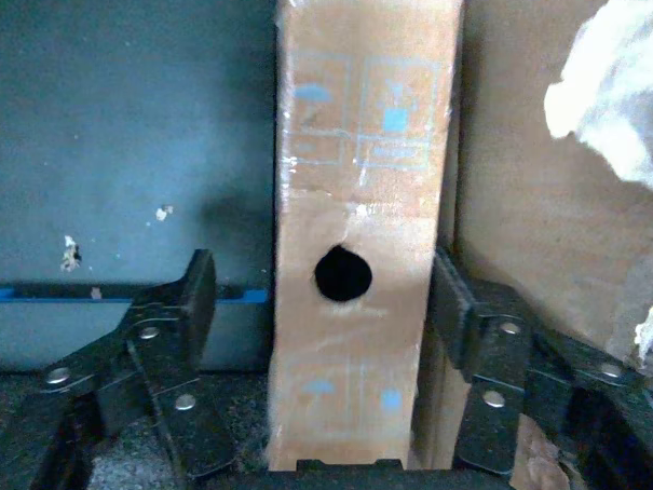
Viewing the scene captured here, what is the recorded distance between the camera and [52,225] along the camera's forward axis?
8.67 inches

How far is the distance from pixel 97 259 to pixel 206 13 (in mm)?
129

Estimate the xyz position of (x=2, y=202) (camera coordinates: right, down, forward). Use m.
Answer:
(-0.157, -0.021, 0.216)

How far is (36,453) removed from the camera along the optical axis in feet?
0.243

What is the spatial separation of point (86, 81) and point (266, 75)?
84 mm

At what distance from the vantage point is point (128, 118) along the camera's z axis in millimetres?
217

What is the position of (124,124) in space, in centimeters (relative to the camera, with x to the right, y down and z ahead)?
(-9.6, -5.7, 21.7)

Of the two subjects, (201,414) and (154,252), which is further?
(154,252)

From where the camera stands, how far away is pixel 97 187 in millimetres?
220

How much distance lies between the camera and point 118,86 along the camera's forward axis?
21.4cm

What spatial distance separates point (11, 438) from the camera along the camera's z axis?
0.077m

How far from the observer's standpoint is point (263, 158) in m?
0.231

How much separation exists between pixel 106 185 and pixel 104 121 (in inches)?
1.18

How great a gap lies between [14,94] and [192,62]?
0.276 ft

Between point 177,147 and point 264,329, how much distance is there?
0.101m

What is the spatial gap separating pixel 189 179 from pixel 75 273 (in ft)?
0.243

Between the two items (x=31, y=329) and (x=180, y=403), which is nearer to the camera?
(x=180, y=403)

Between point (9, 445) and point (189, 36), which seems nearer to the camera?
point (9, 445)

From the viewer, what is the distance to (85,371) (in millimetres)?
95

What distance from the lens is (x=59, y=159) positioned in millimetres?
216

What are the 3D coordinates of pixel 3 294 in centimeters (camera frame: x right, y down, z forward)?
(-15.8, 2.4, 21.9)
